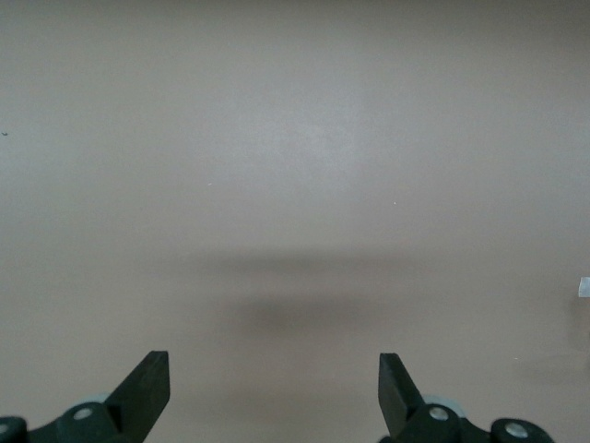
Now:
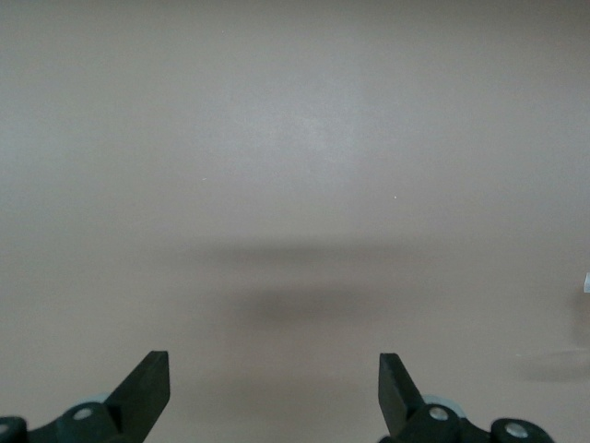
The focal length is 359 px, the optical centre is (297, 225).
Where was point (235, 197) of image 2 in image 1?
[239, 202]
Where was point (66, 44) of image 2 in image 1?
[78, 54]
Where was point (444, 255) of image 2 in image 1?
[443, 259]
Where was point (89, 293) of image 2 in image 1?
[95, 296]
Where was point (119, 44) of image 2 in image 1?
[128, 54]
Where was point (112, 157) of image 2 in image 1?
[120, 162]
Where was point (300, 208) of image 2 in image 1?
[302, 213]
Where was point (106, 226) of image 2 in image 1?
[112, 230]
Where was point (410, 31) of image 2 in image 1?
[409, 44]
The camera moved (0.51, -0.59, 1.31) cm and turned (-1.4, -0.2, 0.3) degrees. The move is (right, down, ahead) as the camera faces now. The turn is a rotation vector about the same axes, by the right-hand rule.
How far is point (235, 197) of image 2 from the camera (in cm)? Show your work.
In image 1: (239, 202)
Lens distortion: small
With the camera's turn undone = (239, 202) rotated by (1.4, 0.2, -0.3) degrees = (240, 193)
Shift in x = 240 - 235 = 5 px, too small to triangulate
Estimated depth ≈ 51.2 cm
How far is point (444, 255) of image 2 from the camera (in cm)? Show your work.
In image 1: (443, 259)
Lens distortion: small
With the camera's turn undone = (443, 259) rotated by (1.4, 0.2, -0.3) degrees = (444, 249)
Shift in y = 249 - 255 = -6 px, too small to triangulate
Estimated depth ≈ 51.7 cm
